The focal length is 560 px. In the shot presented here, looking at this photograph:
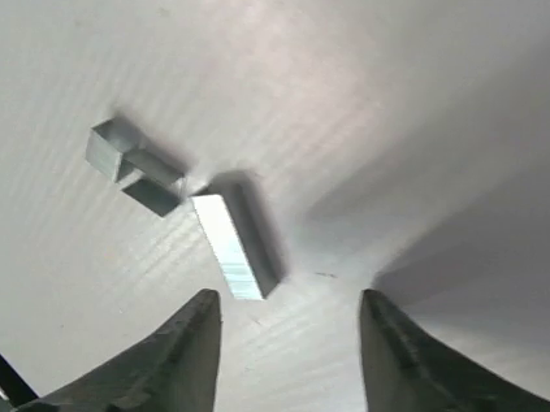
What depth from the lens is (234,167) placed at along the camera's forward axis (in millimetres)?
153

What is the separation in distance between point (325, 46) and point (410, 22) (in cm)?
2.0

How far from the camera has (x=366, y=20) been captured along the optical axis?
0.11m

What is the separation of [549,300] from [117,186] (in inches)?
5.21

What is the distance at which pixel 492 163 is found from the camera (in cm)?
11.3

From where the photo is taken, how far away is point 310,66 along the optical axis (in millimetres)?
126

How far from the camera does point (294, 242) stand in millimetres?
154

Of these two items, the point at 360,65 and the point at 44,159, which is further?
the point at 44,159

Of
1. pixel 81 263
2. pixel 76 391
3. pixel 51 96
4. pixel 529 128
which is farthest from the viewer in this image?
pixel 81 263

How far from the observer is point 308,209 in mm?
146

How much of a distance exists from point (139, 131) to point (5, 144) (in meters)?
0.07

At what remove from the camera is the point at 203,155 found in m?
0.16

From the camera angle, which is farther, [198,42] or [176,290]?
[176,290]

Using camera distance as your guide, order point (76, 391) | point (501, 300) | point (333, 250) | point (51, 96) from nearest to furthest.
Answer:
point (76, 391)
point (501, 300)
point (333, 250)
point (51, 96)

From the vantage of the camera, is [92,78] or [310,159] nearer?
[310,159]

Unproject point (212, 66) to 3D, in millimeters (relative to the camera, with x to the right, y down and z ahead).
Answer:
(-15, -34, 141)

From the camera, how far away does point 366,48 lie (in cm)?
11.7

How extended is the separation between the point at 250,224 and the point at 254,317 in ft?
0.12

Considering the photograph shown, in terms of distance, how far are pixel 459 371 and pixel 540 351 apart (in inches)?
2.05

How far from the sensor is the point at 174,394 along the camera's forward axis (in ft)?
0.30

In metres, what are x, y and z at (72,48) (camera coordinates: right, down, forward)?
(-0.058, -0.045, 0.165)

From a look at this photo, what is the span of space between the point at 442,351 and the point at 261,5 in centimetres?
8.2

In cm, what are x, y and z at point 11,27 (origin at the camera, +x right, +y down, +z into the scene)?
(-8.0, -5.4, 17.6)
